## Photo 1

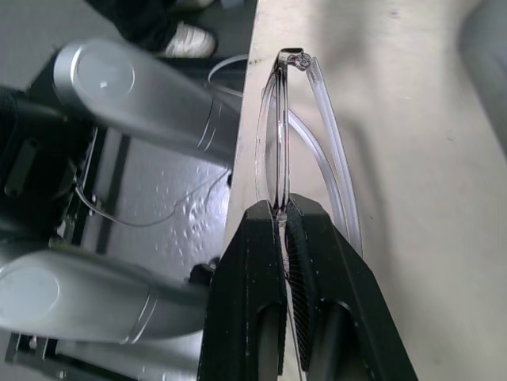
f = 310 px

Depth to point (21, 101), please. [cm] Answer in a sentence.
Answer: The camera is separated from point (21, 101) by 28.9 centimetres.
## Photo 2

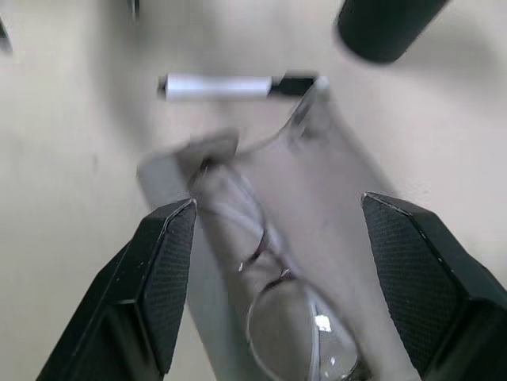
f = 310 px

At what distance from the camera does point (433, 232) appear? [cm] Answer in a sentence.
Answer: The camera sees point (433, 232) at a depth of 7.0 centimetres.
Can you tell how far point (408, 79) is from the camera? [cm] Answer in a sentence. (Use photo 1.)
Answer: Measured from the camera, point (408, 79) is 12.9 centimetres away.
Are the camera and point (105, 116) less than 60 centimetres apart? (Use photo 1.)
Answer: Yes.
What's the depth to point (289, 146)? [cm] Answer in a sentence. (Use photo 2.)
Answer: The depth of point (289, 146) is 20.0 centimetres.
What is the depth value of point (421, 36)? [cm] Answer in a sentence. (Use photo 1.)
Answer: The photo places point (421, 36) at a depth of 13.1 centimetres.
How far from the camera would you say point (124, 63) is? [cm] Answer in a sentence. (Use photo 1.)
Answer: The estimated depth of point (124, 63) from the camera is 33.2 centimetres.
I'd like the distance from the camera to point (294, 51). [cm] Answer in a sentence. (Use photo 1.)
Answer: Along the camera's viewing axis, point (294, 51) is 12.2 centimetres out.
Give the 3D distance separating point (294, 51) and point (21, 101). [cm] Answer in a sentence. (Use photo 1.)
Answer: The vector from point (294, 51) to point (21, 101) has a length of 28.6 centimetres.
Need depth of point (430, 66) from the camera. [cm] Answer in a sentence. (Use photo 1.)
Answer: The camera's distance to point (430, 66) comes out to 12.8 centimetres.
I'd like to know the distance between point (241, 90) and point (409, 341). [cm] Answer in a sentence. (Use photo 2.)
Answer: A string stretched from point (241, 90) to point (409, 341) would measure 17.0 centimetres.
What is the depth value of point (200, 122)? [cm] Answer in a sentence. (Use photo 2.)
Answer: From the lens, point (200, 122) is about 19.5 centimetres away.
